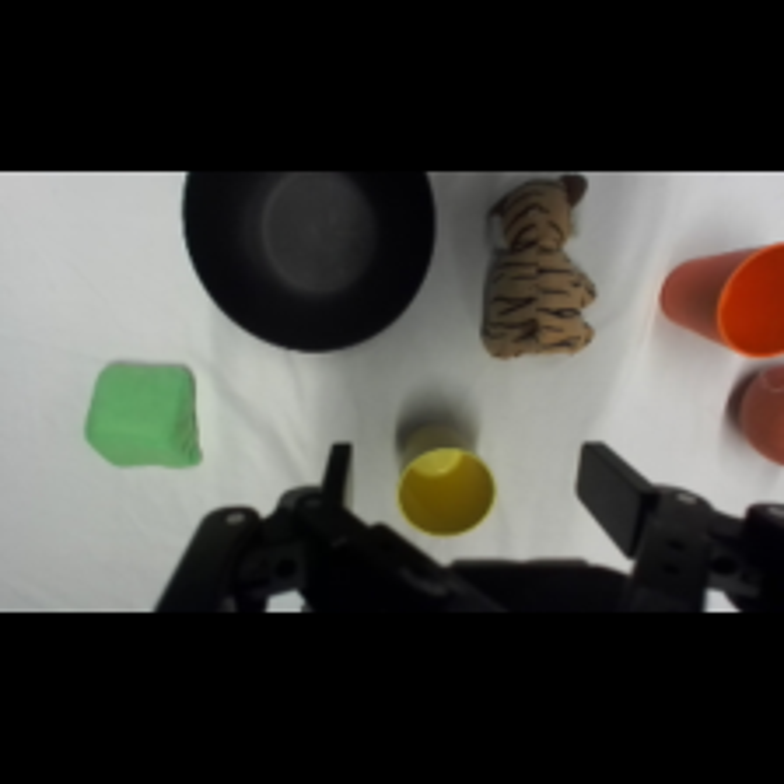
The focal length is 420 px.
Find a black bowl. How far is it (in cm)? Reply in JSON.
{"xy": [299, 260], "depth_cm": 35.8}
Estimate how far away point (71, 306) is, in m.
0.371
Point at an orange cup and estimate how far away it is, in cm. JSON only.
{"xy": [736, 313], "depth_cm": 34.5}
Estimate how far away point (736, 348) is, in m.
0.309
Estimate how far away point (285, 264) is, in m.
0.358
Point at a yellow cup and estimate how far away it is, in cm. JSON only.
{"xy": [446, 488], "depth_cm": 39.4}
